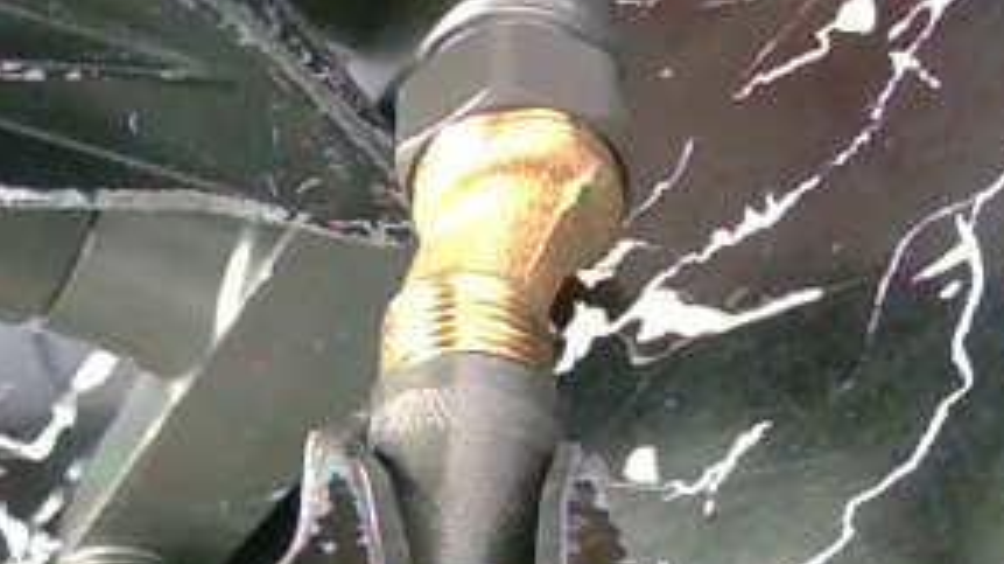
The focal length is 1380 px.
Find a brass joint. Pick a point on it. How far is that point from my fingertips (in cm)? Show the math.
Where the fingertips would meet: pixel (494, 471), depth ≈ 14.9 cm
Brass joint: pixel (515, 190), depth ≈ 15.8 cm
Forward = object depth - fingertip depth = 15.8 - 14.9 = 0.9 cm
Right of the fingertips ≈ 0.2 cm
Down from the fingertips ≈ -3.1 cm
Straight-line distance = √(forward² + right² + down²) = √(0.9² + 0.2² + (-3.1)²) = 3.2 cm
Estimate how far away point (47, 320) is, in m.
0.221
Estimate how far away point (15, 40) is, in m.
0.165
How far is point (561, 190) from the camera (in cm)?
15.9
